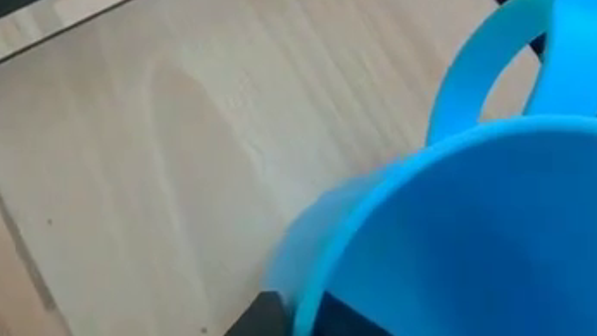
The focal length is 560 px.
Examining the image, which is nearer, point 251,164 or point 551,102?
point 551,102

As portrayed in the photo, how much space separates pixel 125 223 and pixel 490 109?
14.2cm

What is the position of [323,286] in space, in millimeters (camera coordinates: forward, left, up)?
(90, -4, -19)

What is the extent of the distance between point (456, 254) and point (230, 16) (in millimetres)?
127

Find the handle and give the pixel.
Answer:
[532,43]

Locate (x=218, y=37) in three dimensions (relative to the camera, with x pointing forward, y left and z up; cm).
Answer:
(21.2, 3.1, 4.9)

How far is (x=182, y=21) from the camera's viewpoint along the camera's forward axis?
8.35 inches

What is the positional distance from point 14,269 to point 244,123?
0.652ft

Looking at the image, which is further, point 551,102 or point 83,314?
point 83,314

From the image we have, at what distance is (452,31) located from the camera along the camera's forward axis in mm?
230

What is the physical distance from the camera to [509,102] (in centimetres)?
22.5

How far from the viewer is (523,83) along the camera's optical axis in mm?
228

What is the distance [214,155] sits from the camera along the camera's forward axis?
0.197 meters

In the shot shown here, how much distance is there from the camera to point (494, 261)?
0.459ft

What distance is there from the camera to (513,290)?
0.141m

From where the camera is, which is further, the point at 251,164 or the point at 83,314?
the point at 251,164

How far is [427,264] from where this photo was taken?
0.140 metres

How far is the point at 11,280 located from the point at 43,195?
0.533 feet
